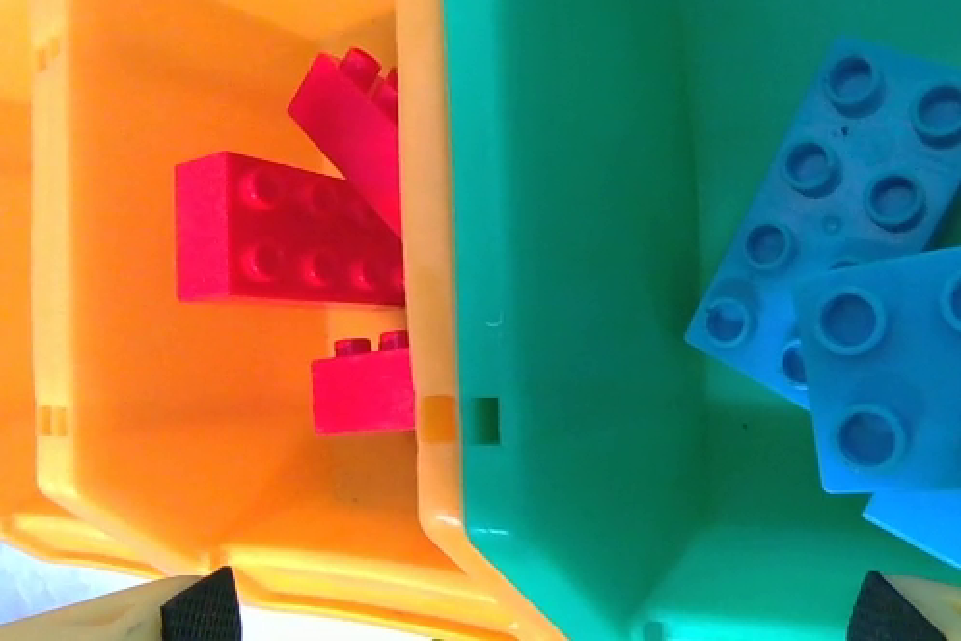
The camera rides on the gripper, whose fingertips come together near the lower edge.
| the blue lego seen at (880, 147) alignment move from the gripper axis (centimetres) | 6.0 to the right, then 4.3 up |
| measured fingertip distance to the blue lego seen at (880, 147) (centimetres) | 9.8 |
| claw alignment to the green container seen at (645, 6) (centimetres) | 2.2 to the right, then 6.4 up |
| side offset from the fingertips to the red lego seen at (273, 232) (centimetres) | 6.0 to the left |
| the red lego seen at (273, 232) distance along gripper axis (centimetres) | 9.5 |
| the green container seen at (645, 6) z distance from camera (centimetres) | 15.3 |
